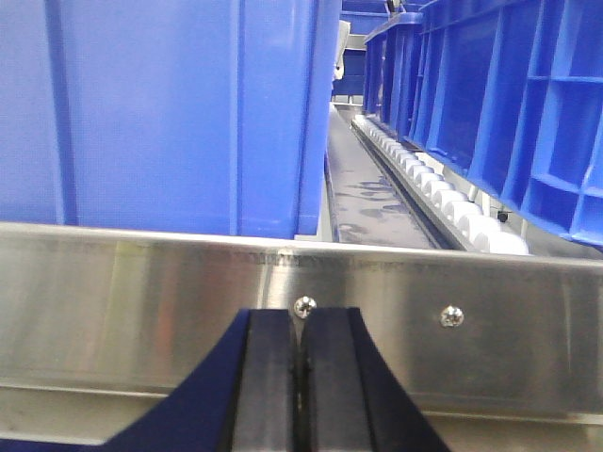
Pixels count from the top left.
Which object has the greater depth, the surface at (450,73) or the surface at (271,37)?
surface at (450,73)
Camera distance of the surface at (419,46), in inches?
21.1
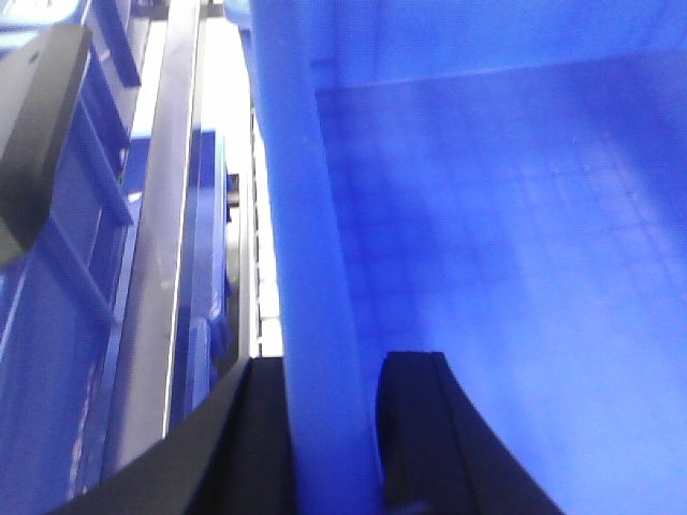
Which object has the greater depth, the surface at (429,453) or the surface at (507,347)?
surface at (507,347)
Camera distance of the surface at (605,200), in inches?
12.3
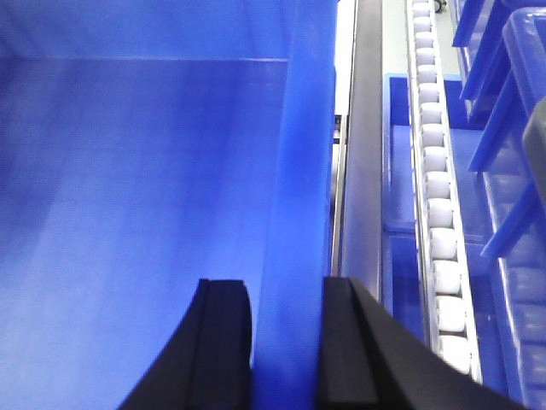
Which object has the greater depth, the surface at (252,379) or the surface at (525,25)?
surface at (525,25)
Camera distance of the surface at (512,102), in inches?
14.3
